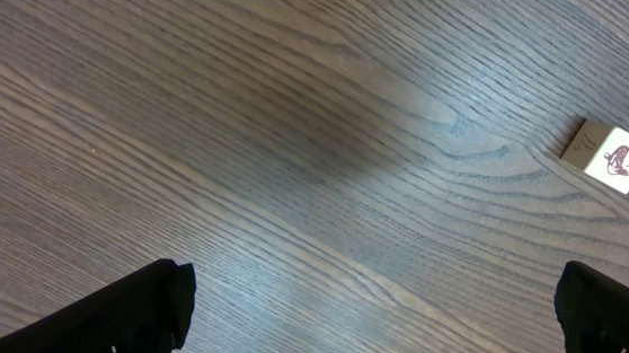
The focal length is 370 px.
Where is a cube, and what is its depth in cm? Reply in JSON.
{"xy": [605, 152], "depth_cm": 20.6}
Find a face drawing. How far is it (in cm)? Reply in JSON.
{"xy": [626, 161], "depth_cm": 20.6}
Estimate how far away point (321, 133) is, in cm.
23.6
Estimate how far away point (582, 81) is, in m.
0.23
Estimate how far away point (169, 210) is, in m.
0.25
